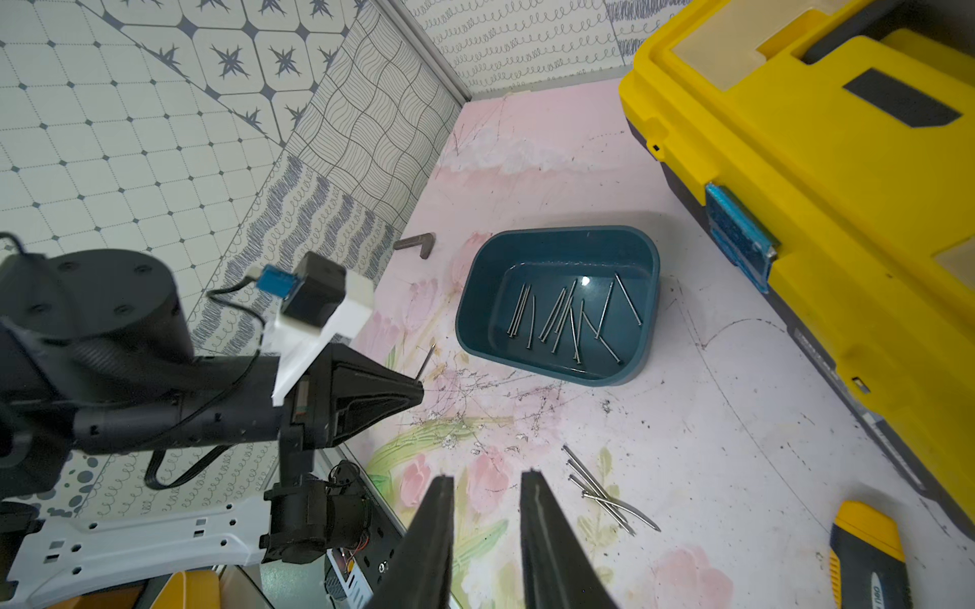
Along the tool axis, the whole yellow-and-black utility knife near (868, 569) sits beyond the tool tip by 6.5 cm.
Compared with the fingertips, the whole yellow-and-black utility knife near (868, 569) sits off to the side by 25.2 cm to the right.
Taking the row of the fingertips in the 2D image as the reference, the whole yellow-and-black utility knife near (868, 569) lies below it.
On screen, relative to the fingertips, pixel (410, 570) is lower.
